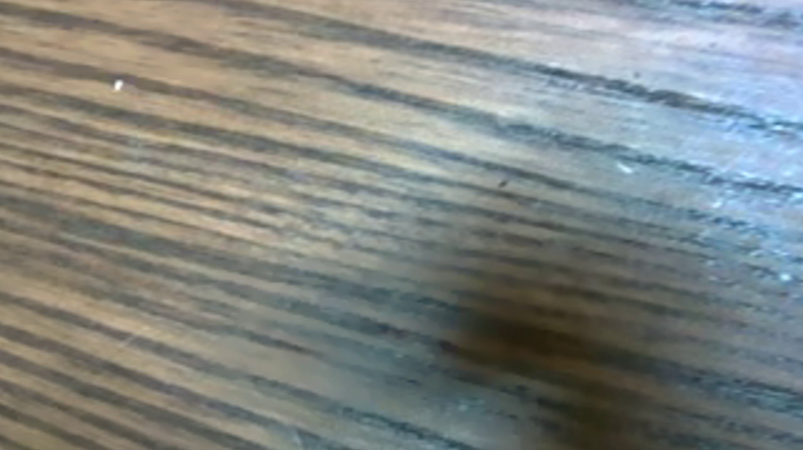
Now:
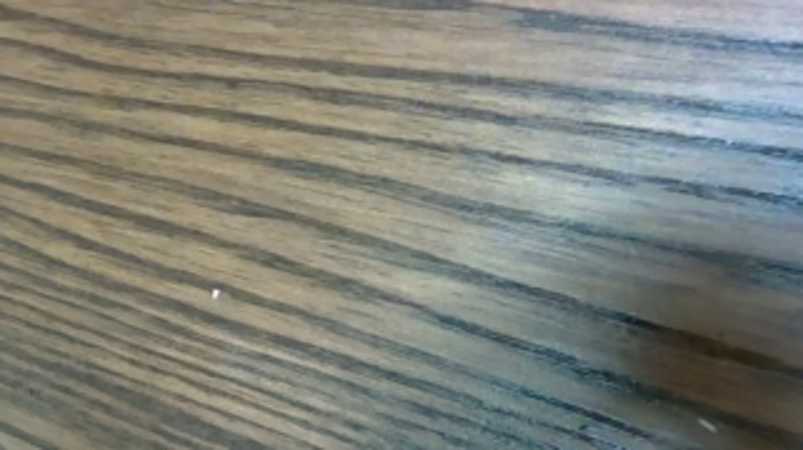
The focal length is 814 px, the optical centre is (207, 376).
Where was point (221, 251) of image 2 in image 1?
[123, 39]
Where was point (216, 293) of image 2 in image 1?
[118, 85]
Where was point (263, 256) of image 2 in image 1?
[170, 40]
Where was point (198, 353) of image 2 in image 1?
[101, 152]
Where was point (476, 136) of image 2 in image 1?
out of view
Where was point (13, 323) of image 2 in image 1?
out of view
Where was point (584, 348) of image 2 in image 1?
[503, 104]
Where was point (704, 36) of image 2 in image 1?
out of view
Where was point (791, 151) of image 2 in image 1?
out of view
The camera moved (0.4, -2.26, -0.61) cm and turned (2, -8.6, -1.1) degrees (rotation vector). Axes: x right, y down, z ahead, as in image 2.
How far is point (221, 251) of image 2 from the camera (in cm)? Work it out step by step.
In image 1: (123, 39)
Lens distortion: small
Without the rotation = (123, 39) rotated by (-2, 8.6, 1.1) degrees = (252, 73)
Parallax in y = 73 - 251 = -178 px
Pixels from centre = 73 - 376 = -303 px
Depth = (focal length × move down - pixels from centre × move ahead) / parallax = (814 × (-2.26) - (-303) × (-0.61)) / (-178) = (-1839.64 - 184.83) / (-178) = -2024.47 / (-178) = 11.4 cm
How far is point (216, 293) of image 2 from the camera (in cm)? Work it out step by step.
In image 1: (118, 85)
Lens distortion: small
Without the rotation = (118, 85) rotated by (-2, 8.6, 1.1) degrees = (246, 117)
Parallax in y = 117 - 293 = -176 px
Pixels from centre = 117 - 376 = -259 px
Depth = (focal length × move down - pixels from centre × move ahead) / parallax = (814 × (-2.26) - (-259) × (-0.61)) / (-176) = (-1839.64 - 157.99) / (-176) = -1997.63 / (-176) = 11.4 cm
